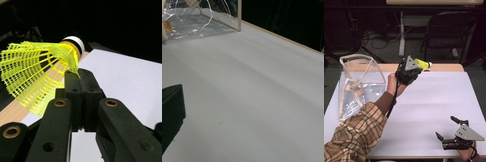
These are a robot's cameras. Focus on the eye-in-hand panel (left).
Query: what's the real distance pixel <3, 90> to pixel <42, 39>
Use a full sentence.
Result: The segment joining pixel <3, 90> and pixel <42, 39> has a length of 67.2 cm.
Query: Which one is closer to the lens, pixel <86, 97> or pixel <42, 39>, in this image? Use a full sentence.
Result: For pixel <86, 97> versus pixel <42, 39>, closer to the camera is pixel <86, 97>.
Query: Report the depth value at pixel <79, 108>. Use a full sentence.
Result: From the lens, pixel <79, 108> is about 8.4 cm away.
